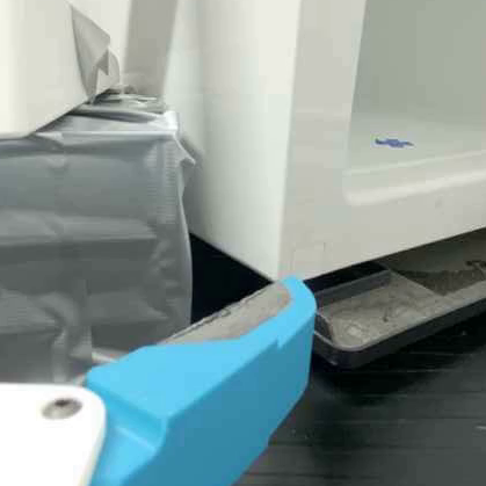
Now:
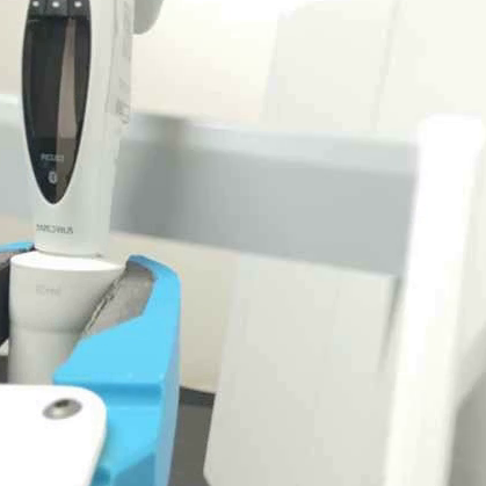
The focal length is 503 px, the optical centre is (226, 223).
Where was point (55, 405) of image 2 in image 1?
on the gripper
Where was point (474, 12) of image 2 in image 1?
out of view
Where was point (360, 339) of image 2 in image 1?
out of view
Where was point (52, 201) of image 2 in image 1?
out of view
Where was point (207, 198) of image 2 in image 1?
out of view
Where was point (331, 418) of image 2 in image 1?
out of view
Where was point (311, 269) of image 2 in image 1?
out of view
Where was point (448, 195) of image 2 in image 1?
out of view
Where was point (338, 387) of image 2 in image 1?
out of view
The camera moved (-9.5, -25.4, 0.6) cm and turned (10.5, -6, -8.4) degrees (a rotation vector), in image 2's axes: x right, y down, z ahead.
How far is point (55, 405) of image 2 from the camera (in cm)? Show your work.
In image 1: it moves with the camera, so can't triangulate
Depth ≈ 6.8 cm
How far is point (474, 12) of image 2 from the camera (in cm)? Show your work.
In image 1: out of view, so can't triangulate
Depth ≈ 25.3 cm
